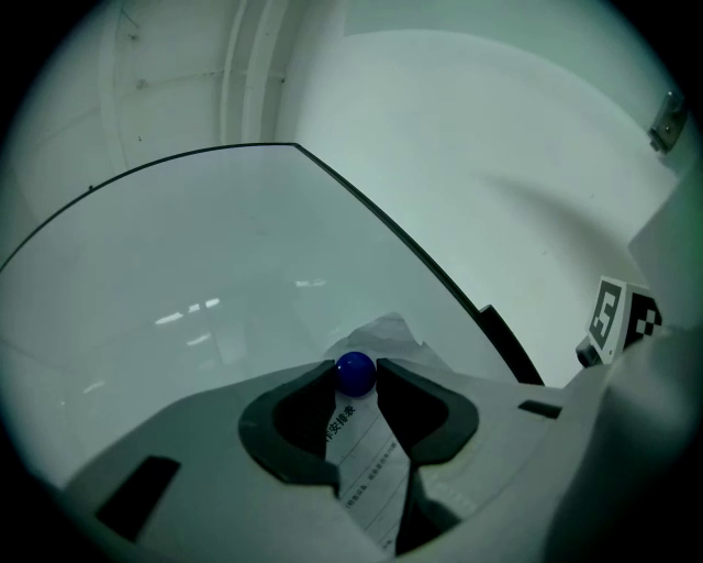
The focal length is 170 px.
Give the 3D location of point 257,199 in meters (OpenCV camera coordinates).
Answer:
(-0.123, -0.105, 0.186)

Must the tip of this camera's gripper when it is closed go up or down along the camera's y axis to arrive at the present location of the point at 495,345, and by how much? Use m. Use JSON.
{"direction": "down", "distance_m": 0.029}

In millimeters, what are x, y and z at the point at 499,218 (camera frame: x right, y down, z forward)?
(474, -201, 415)

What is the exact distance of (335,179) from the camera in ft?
0.941

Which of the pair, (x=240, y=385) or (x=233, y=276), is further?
(x=233, y=276)

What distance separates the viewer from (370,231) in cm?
21.5

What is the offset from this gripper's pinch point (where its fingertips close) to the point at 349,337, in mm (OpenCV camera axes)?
(-10, -10, 12)

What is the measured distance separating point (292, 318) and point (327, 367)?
0.045 meters

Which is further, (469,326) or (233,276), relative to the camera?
(469,326)

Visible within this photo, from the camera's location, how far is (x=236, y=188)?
0.188 metres

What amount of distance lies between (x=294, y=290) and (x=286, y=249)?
0.048 metres

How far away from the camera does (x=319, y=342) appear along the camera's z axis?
0.113 meters

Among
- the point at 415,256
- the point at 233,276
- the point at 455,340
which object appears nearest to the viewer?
the point at 233,276

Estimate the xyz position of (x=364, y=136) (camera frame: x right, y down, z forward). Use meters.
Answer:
(0.060, -0.750, 0.706)

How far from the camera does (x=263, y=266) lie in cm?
13.4

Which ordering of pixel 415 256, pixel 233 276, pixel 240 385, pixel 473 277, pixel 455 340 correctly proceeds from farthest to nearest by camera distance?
pixel 473 277
pixel 415 256
pixel 455 340
pixel 233 276
pixel 240 385

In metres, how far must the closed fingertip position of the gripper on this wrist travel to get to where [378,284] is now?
0.075

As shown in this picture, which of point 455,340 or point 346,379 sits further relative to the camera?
point 455,340

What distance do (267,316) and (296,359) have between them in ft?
0.123

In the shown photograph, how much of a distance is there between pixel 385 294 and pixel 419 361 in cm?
6.8

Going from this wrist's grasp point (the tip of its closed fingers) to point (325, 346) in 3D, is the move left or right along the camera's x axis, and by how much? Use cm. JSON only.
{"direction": "left", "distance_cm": 2.7}

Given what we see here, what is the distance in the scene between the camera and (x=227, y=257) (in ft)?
0.417

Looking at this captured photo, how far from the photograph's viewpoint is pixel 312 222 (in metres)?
0.189

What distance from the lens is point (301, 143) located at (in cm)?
115.9

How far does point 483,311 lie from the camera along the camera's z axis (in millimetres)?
182

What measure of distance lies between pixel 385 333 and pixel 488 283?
58.6cm

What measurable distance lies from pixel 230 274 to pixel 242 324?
0.155 feet
